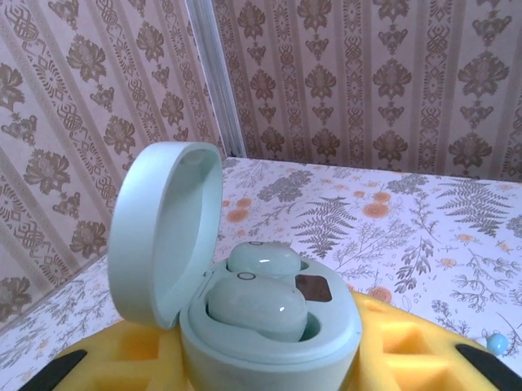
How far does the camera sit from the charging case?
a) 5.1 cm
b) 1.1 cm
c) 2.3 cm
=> a) 5.1 cm
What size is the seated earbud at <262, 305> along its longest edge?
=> 2.1 cm
